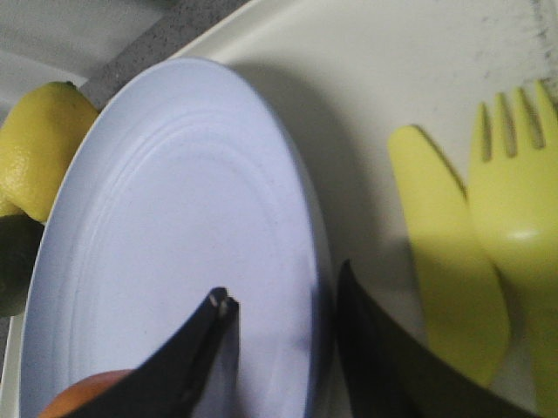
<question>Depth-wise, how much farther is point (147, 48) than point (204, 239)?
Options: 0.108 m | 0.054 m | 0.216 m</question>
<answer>0.108 m</answer>
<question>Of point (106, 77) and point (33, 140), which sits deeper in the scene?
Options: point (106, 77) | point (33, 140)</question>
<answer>point (106, 77)</answer>
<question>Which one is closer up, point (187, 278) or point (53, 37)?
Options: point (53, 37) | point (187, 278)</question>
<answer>point (187, 278)</answer>
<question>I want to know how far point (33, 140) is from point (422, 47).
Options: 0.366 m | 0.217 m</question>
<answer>0.217 m</answer>
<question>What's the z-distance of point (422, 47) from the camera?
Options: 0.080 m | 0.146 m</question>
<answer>0.146 m</answer>
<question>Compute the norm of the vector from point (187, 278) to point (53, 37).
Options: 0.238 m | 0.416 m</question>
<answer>0.238 m</answer>
